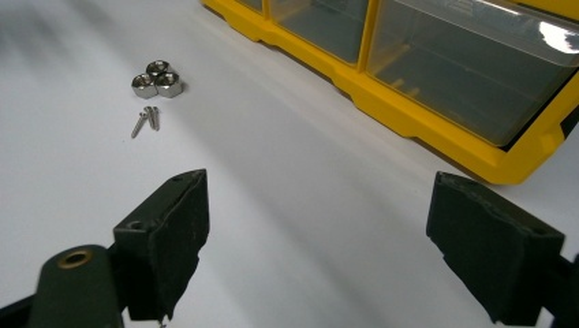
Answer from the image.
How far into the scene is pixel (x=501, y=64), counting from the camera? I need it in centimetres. Around 16.6 centimetres.
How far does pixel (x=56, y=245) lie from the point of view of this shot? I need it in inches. Around 7.4 inches.
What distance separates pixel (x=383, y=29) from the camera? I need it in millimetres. Around 208 millimetres.
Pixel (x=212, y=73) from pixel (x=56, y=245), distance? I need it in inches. Around 7.4 inches.
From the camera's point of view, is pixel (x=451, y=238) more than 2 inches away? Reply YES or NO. YES.
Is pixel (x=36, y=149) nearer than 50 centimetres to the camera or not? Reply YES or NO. YES.
